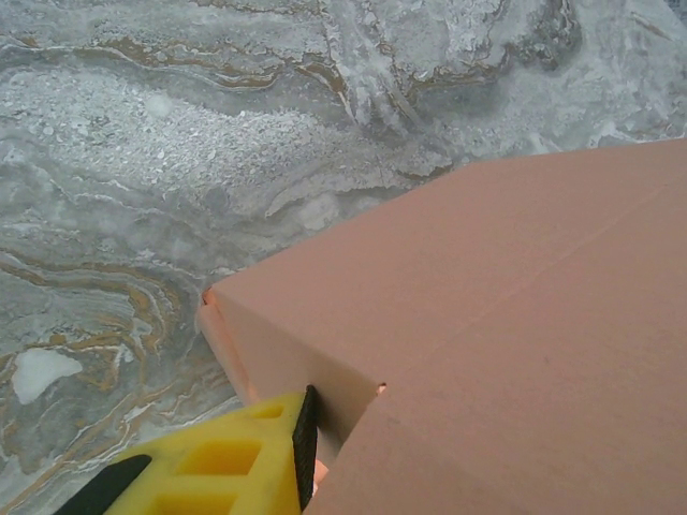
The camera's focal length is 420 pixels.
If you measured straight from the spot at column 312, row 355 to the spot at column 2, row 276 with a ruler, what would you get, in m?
0.144
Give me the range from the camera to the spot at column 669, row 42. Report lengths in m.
0.391
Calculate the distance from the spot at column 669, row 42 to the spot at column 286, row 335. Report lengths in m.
0.483
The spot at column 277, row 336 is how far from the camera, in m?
0.106
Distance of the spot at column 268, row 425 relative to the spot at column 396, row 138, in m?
0.203
